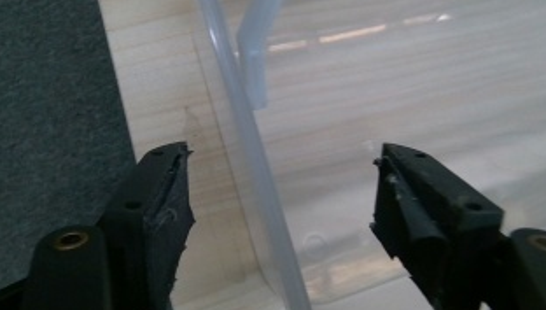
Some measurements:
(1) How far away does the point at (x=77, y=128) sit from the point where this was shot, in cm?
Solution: The point at (x=77, y=128) sits about 76.1 cm away.
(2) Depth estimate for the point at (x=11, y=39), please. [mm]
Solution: Around 768 mm.
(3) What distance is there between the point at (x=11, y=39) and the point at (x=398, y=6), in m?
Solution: 0.844 m
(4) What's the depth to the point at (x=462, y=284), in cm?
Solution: That's 7.6 cm.
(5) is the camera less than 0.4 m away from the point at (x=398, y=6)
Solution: Yes
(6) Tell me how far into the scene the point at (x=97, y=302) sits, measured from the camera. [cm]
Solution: Around 5.5 cm.
